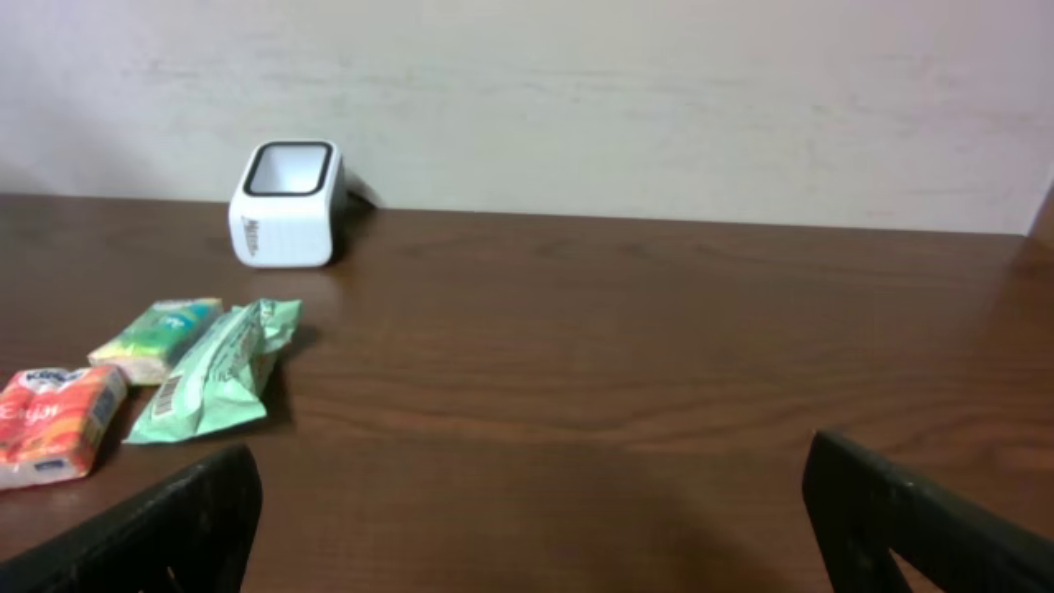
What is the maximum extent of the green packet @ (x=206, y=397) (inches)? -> 4
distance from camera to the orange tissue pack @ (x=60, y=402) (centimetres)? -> 30
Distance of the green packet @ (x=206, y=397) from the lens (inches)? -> 12
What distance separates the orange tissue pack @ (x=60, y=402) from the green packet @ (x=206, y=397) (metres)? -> 0.08
